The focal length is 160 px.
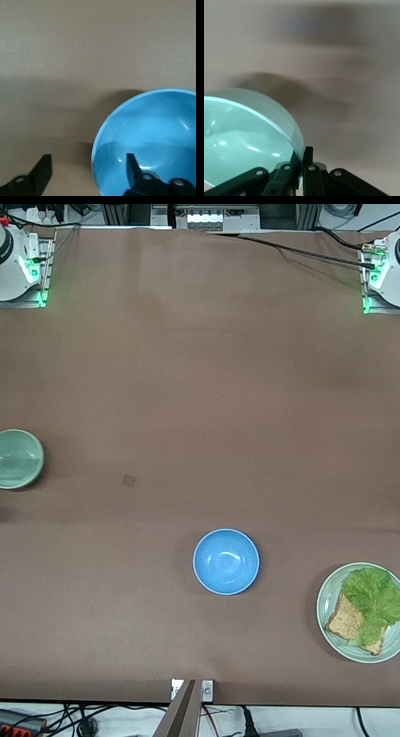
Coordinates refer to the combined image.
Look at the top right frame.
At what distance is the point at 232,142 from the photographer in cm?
18.9

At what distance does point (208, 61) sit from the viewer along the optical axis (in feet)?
0.632

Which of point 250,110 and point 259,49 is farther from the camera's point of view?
point 259,49

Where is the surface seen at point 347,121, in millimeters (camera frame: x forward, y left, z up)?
(198, -59, -29)

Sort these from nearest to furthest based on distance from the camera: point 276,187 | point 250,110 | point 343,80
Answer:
point 276,187
point 250,110
point 343,80

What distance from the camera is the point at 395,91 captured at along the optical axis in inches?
6.50

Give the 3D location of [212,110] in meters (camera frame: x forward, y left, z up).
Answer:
(0.170, 0.092, -0.013)

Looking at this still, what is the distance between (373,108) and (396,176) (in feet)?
0.456

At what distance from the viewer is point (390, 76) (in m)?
0.158

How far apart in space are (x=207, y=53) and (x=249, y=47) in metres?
0.053

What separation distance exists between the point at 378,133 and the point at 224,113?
187 millimetres

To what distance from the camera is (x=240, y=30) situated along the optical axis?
165 millimetres

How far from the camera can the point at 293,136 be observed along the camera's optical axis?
0.436ft

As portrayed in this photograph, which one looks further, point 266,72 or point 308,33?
point 266,72

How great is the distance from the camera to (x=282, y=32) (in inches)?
6.21

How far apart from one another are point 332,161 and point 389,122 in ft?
0.354

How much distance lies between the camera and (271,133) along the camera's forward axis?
190 millimetres

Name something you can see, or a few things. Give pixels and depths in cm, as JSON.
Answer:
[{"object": "green bowl", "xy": [236, 135], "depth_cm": 19.0}]
